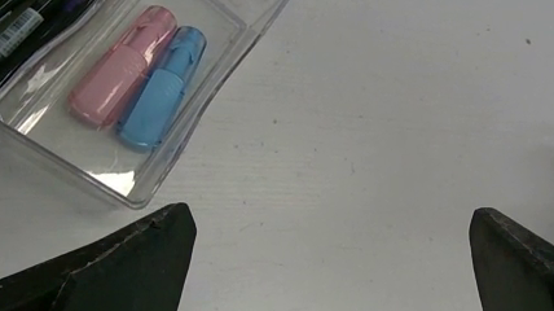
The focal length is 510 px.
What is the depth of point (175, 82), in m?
0.31
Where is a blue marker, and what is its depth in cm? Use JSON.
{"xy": [145, 123], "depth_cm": 29.8}
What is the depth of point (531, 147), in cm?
49.0
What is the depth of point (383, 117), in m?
0.41
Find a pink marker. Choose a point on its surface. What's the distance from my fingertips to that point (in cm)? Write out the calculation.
Where the fingertips would meet: at (329, 217), depth ≈ 14.9 cm
Pink marker: at (100, 97), depth ≈ 28.8 cm
Ahead = object depth − fingertip depth = 28.8 − 14.9 = 13.9 cm
Right of the fingertips ≈ -13.5 cm
Down from the fingertips ≈ -5.2 cm
Total distance = √(ahead² + right² + down²) = √(13.9² + (-13.5)² + (-5.2)²) = 20.1 cm
